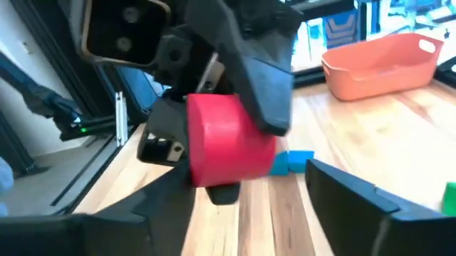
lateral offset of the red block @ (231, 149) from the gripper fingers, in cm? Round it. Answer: Close to 1cm left.
